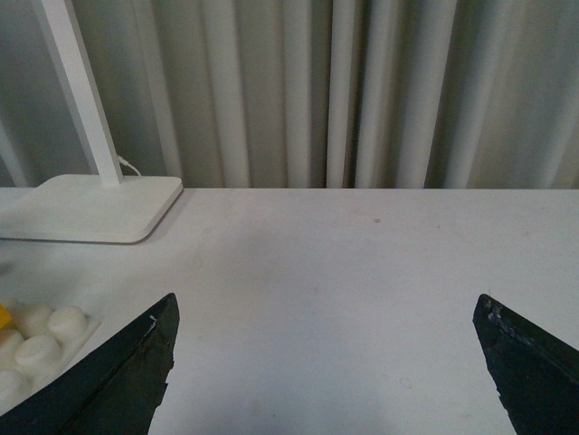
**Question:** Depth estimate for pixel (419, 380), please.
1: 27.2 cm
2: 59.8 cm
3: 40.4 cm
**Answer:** 1

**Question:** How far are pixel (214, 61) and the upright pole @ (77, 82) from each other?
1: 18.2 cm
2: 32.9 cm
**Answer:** 1

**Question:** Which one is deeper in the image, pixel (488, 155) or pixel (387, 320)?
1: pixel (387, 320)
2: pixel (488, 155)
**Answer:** 2

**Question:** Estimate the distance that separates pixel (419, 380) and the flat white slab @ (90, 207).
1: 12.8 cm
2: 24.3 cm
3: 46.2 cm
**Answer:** 3

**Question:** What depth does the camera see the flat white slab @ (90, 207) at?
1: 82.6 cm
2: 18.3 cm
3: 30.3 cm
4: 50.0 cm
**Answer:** 4

